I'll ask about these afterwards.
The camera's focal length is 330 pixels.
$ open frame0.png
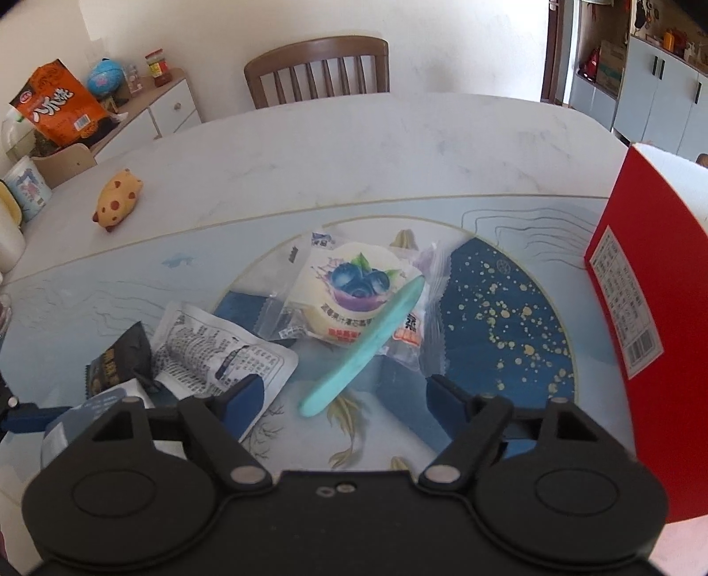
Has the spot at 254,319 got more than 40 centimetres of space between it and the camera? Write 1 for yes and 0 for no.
0
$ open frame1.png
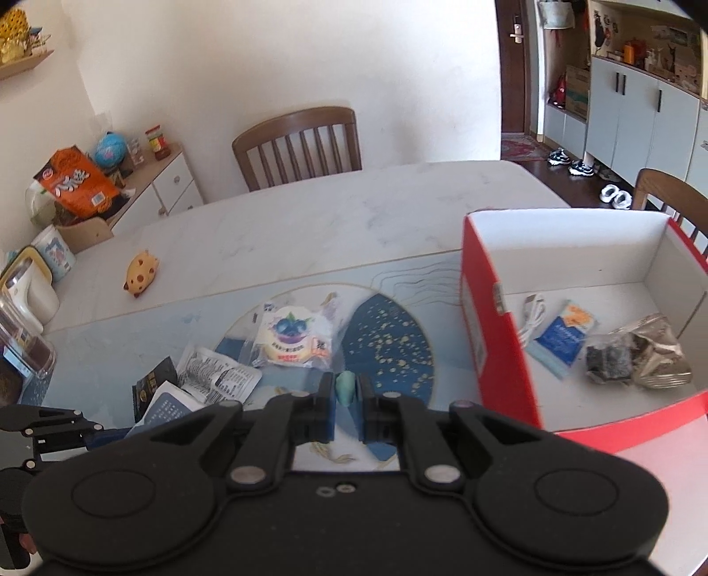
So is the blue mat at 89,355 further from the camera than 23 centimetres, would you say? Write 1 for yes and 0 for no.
1
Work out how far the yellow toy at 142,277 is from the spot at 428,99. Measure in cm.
around 113.8 centimetres
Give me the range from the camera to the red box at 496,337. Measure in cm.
around 22.1 centimetres
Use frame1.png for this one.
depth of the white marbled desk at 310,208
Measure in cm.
around 54.8 centimetres
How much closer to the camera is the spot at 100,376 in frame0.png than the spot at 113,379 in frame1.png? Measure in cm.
19.1 centimetres
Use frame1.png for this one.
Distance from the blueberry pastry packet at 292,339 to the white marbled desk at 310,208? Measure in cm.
around 30.9 centimetres
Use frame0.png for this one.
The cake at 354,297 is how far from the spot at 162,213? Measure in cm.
around 27.4 centimetres
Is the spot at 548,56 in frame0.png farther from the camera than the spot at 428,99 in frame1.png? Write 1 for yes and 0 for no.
1
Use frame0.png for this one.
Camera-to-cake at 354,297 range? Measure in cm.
around 17.3 centimetres
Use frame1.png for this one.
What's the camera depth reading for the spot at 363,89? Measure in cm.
around 102.3 centimetres
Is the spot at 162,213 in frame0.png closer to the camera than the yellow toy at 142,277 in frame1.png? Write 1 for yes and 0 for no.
1
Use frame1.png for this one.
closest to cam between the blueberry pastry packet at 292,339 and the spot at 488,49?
the blueberry pastry packet at 292,339
